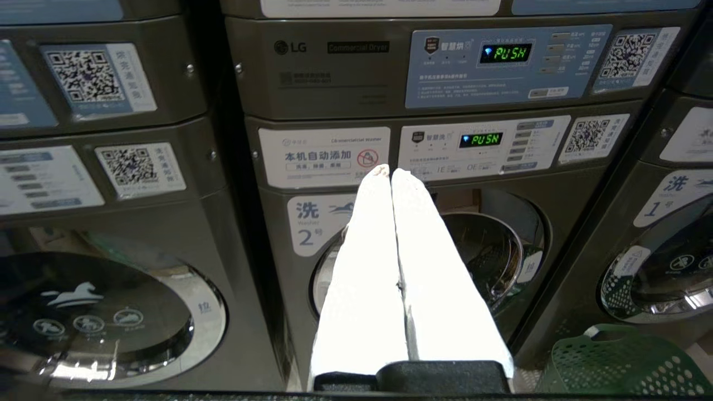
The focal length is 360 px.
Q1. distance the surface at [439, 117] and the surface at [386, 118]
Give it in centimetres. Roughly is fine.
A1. The surface at [439, 117] and the surface at [386, 118] sit about 8 cm from each other.

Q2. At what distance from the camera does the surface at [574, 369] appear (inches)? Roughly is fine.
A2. The surface at [574, 369] appears at a camera distance of 42 in.

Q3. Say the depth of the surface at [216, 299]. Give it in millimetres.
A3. The surface at [216, 299] sits 752 mm from the camera.

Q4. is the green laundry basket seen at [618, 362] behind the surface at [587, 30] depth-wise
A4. Yes

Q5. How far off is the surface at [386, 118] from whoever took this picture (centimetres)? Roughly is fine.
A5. From the viewpoint of this photo, the surface at [386, 118] is 51 cm away.

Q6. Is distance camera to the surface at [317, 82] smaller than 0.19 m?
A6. No

